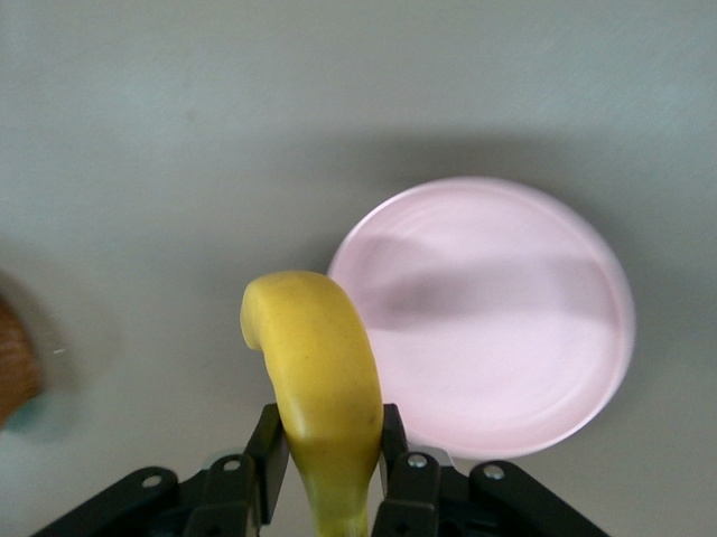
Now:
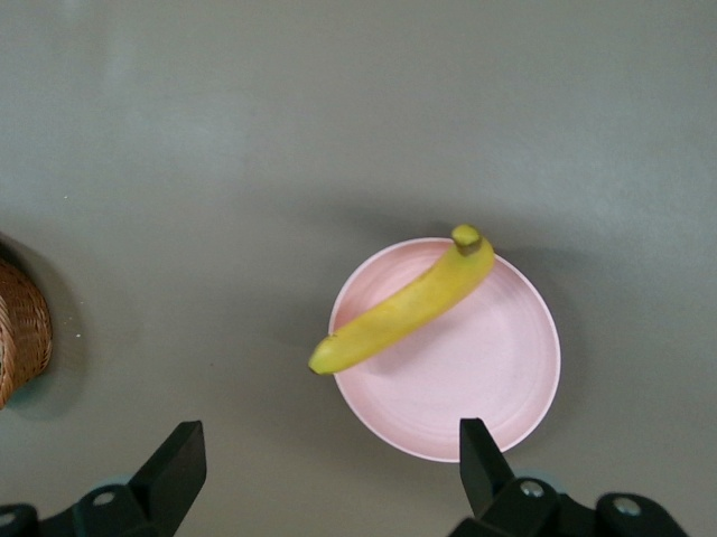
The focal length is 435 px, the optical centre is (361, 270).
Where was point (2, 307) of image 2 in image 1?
out of view
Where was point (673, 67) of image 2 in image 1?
out of view
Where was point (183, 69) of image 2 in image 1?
[92, 12]
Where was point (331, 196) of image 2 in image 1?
[302, 146]
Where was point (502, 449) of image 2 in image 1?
[561, 433]
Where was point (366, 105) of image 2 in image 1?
[327, 14]
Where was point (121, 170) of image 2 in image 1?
[55, 156]
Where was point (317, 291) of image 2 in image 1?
[306, 267]
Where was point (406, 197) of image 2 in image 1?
[397, 131]
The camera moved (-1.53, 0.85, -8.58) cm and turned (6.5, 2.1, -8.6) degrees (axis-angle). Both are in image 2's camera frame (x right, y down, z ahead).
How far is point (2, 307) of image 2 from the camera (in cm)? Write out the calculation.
Match in image 1: out of view, so can't triangulate
Depth by eye ~ 50.8 cm
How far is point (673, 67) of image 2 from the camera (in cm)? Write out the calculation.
Match in image 1: out of view, so can't triangulate
Depth by eye ~ 30.6 cm
